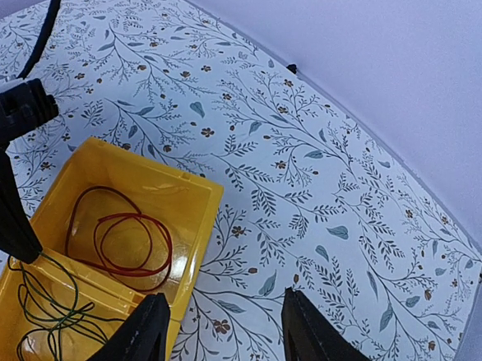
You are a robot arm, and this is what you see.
To be in line with the yellow three-compartment bin at column 183, row 200, the fingertips should slide 3.6cm to the left.
Measured along the approach axis, the fingertips are short of the yellow three-compartment bin at column 183, row 200 by 15.9cm.
